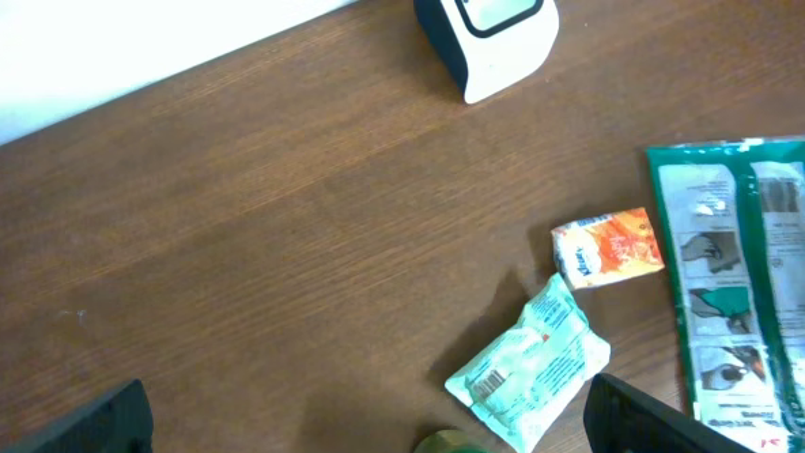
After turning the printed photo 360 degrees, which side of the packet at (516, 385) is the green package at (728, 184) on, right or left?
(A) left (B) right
B
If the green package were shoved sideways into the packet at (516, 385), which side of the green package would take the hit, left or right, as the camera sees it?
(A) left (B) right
A
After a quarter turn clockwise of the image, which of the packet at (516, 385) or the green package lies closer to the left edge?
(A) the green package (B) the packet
B
